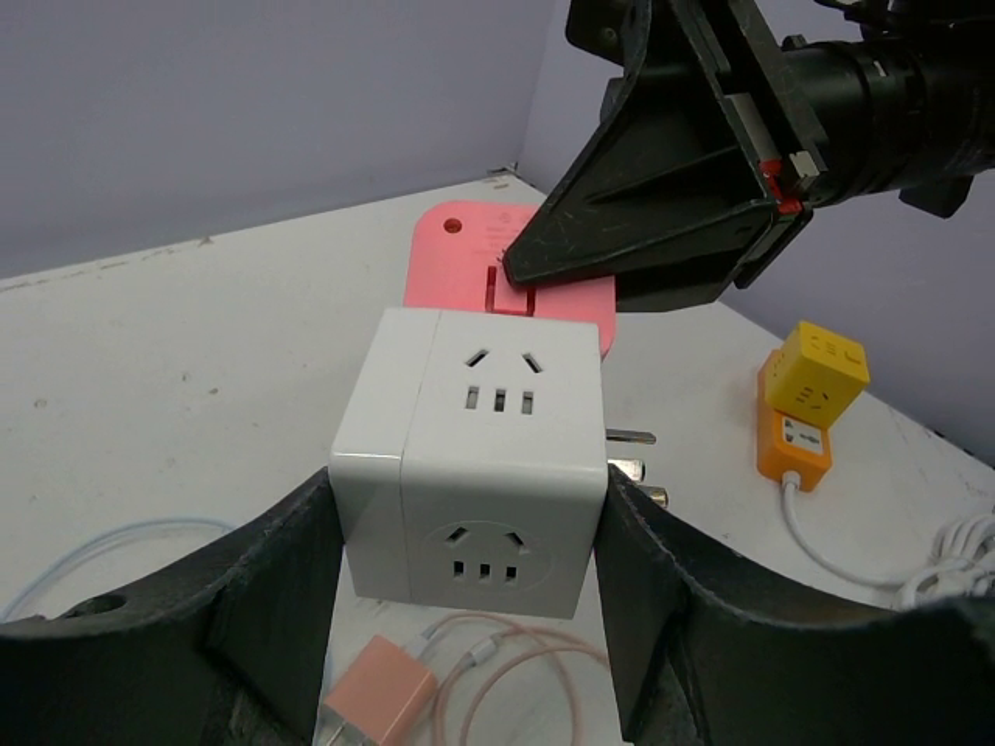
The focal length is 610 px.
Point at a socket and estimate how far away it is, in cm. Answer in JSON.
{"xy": [476, 449], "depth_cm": 12.6}
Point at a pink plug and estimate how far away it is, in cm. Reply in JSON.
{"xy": [459, 257], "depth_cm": 19.3}
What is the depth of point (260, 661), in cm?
9.0
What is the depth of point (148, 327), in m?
0.485
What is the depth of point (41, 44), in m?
0.462
